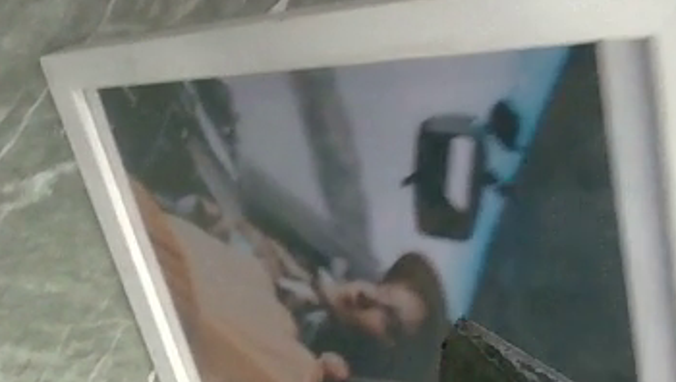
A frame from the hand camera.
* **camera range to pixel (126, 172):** 45.3 cm
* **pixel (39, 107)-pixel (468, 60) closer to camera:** Pixel (468, 60)
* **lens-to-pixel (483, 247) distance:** 32.1 cm
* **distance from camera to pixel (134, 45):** 39.7 cm
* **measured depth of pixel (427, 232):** 33.6 cm
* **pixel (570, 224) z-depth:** 29.1 cm
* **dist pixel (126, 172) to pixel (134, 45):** 8.4 cm
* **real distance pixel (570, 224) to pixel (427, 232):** 6.2 cm
